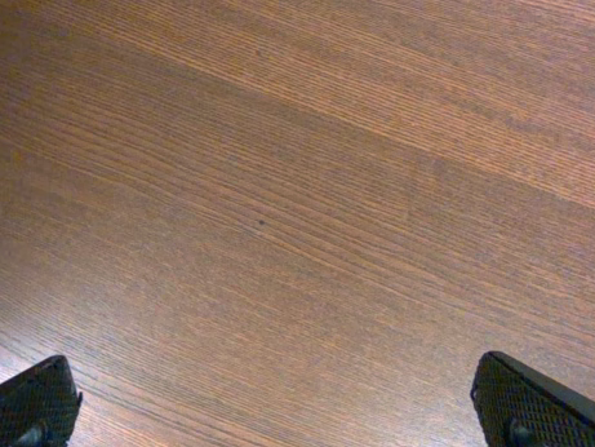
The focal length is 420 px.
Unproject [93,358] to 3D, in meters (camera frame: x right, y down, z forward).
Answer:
(-0.164, 0.108, 0.327)

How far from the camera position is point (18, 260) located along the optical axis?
1.095 ft

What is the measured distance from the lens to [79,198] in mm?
331

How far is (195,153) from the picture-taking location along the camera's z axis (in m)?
0.324

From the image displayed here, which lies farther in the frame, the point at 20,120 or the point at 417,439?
the point at 20,120

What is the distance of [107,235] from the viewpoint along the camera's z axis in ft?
1.077

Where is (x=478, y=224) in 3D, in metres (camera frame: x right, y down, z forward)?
(0.130, 0.001, 0.307)

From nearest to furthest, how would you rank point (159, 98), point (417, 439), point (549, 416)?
point (549, 416), point (417, 439), point (159, 98)

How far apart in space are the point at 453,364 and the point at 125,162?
293mm

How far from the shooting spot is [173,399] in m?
0.322

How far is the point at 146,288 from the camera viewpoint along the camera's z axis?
32.5 centimetres

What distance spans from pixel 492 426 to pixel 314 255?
0.228m

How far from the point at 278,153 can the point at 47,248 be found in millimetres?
204

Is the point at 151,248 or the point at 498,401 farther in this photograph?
the point at 151,248

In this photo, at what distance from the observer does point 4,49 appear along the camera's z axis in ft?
1.112

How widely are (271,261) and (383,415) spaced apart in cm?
14.0

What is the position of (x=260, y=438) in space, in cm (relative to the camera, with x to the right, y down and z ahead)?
(-2.9, 16.4, 31.6)

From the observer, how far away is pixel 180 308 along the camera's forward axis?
323mm

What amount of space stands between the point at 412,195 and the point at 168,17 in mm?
236

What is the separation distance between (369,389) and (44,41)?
1.244 feet

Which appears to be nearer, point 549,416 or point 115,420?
point 549,416

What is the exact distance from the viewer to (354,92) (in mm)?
316

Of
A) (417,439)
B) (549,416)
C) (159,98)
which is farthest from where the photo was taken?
(159,98)
